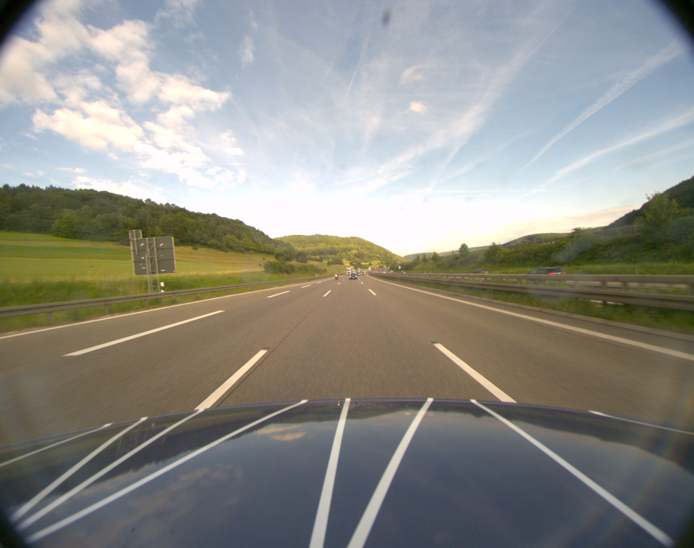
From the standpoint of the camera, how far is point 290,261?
199 feet

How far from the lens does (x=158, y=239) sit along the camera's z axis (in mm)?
16679

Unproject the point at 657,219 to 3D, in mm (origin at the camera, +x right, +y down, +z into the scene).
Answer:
(45279, -8456, 35718)

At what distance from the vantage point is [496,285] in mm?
12558

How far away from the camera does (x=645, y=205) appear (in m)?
36.7

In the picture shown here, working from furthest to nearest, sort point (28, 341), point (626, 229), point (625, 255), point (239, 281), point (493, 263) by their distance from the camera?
1. point (493, 263)
2. point (626, 229)
3. point (625, 255)
4. point (239, 281)
5. point (28, 341)

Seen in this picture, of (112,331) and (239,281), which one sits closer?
(112,331)

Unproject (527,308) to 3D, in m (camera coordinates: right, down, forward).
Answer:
(6.73, 1.21, 9.18)

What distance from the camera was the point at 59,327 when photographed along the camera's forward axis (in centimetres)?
860

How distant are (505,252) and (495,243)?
4822 millimetres

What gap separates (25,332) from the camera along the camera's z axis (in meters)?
7.98

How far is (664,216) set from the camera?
115ft

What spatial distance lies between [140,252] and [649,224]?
209 ft

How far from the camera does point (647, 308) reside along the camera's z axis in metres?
5.76

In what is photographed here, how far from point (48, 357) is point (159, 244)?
13743 millimetres

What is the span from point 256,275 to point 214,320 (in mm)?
33715

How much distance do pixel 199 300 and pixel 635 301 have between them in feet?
64.6

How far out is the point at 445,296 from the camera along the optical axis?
609 inches

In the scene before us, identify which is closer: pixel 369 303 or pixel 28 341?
pixel 28 341

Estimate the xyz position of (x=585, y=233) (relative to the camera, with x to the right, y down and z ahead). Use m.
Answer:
(45.93, -8.27, 47.14)

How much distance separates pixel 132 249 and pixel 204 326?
13.9 m

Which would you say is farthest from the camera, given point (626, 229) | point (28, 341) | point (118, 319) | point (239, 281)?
point (626, 229)

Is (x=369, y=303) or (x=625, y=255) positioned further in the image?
(x=625, y=255)
